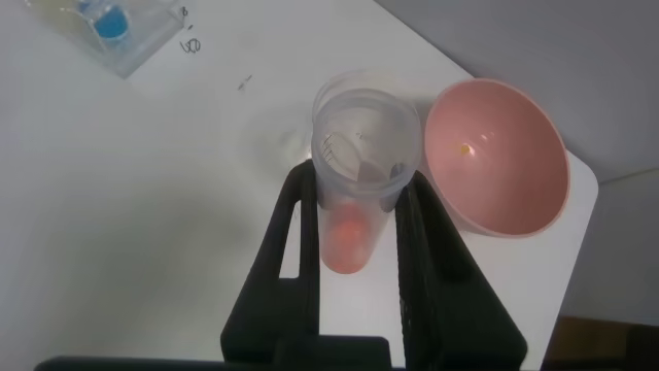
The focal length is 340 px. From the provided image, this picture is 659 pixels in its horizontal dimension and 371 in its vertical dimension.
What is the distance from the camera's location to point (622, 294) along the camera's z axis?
61.8 cm

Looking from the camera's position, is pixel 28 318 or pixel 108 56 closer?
pixel 28 318

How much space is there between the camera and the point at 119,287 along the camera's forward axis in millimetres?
260

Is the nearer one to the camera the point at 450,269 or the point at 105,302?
the point at 450,269

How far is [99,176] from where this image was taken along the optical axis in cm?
27.7

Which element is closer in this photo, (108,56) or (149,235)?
(149,235)

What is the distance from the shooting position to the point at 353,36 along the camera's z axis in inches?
14.88

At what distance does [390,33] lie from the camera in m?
0.393

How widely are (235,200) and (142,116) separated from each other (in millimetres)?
112

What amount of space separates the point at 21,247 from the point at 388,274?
0.300 m

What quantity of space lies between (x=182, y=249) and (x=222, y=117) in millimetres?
126

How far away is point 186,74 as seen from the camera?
0.319 metres

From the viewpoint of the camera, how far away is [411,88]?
1.244 ft

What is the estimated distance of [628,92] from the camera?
0.329 metres

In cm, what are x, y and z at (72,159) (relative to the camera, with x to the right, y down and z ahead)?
(-21.2, -2.5, 27.6)

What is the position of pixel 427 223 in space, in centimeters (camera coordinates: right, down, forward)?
(2.9, 1.0, 9.6)

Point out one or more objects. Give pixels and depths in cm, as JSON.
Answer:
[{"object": "tube", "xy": [350, 237], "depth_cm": 12.9}]

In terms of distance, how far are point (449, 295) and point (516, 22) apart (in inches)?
14.09
